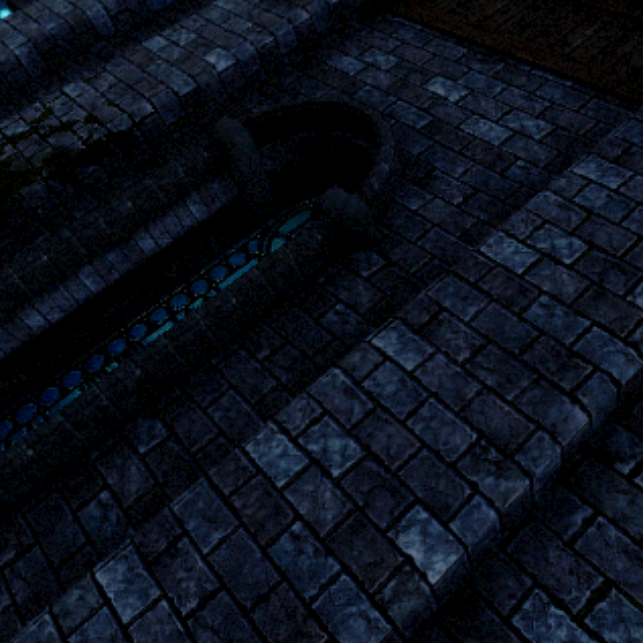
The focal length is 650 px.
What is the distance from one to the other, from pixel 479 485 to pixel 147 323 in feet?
9.31

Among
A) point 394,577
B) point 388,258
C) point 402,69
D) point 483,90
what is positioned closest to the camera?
point 394,577

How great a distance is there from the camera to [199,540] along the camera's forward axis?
268 cm

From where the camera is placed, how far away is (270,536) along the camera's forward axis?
8.56 ft

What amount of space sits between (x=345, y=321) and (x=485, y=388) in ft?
3.39

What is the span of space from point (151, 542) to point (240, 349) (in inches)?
46.5

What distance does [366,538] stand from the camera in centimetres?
249

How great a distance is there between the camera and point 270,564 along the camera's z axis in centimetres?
254

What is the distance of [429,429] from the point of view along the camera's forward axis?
106 inches

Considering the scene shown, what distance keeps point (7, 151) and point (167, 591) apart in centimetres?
373

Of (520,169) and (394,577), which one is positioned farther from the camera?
(520,169)

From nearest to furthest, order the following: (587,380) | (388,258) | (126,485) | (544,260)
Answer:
(587,380)
(544,260)
(126,485)
(388,258)

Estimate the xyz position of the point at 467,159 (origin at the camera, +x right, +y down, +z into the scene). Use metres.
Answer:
(0.96, -1.05, 4.10)

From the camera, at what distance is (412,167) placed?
4.19 meters

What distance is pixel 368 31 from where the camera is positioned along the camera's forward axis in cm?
540

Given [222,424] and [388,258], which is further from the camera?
[388,258]

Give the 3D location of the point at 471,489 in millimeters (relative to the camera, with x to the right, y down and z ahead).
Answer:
(594, 652, 2483)

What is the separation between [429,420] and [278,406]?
90cm

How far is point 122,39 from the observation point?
6.43 meters

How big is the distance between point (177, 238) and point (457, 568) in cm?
303

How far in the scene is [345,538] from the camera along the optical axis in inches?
98.9

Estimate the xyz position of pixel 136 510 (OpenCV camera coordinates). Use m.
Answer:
(-0.85, 0.88, 3.19)

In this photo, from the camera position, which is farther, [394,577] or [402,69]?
[402,69]
